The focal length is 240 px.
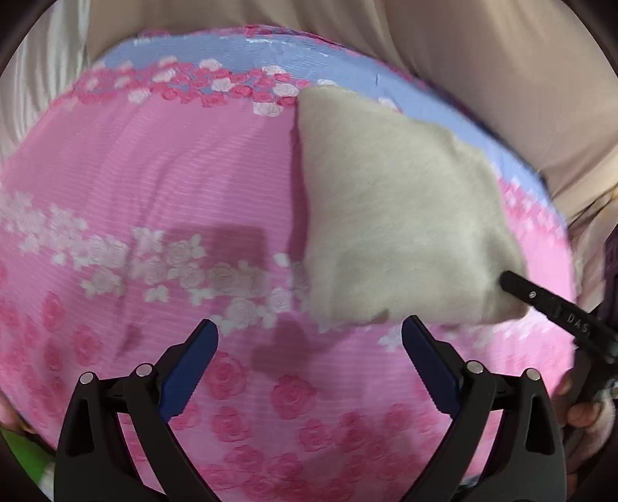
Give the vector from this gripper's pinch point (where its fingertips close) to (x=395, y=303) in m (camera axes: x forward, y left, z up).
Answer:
(0.005, -0.053, 0.002)

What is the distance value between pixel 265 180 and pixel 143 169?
11.9cm

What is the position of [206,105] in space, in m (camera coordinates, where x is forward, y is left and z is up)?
(0.217, 0.117, 0.164)

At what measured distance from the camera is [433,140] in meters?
0.197

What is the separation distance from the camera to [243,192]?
19.2 centimetres

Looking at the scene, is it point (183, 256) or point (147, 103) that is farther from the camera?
point (147, 103)

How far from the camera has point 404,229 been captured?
0.144 metres

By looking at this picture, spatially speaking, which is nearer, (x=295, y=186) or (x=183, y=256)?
(x=183, y=256)

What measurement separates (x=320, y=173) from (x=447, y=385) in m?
0.153

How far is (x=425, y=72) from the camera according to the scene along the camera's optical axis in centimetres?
37.8

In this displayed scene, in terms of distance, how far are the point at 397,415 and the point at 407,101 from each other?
45.7cm

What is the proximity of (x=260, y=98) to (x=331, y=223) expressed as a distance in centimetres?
20.3

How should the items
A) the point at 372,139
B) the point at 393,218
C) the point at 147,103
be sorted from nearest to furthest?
1. the point at 393,218
2. the point at 372,139
3. the point at 147,103

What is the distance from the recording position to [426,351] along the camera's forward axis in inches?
3.32

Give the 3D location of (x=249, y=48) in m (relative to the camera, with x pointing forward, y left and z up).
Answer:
(0.288, 0.101, 0.343)

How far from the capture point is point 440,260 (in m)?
0.145

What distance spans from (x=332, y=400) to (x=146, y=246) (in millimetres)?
186

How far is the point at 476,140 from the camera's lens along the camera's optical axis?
1.223 feet

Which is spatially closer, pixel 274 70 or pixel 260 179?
pixel 260 179

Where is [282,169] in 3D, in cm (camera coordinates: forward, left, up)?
(21.1, 2.3, 7.4)

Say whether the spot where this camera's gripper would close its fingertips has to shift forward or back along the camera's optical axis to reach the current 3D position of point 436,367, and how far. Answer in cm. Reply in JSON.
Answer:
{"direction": "back", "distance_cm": 5.7}

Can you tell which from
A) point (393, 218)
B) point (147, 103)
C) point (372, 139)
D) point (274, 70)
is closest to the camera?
point (393, 218)

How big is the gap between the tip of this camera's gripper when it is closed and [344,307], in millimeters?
22

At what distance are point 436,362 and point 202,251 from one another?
164mm

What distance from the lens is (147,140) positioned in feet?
0.602

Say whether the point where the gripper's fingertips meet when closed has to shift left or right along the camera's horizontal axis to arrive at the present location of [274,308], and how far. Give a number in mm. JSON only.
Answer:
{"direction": "left", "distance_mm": 24}

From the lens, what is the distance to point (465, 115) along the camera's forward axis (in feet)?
1.346
